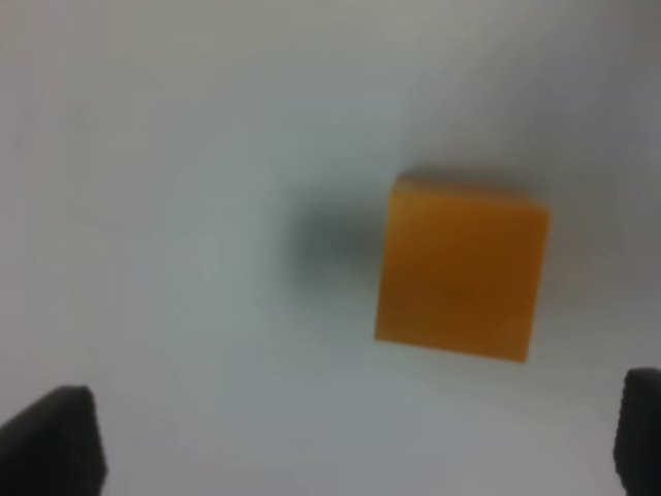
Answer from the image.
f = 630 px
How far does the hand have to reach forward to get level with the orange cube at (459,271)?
0.045 m.
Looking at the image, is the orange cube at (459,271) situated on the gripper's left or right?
Right.
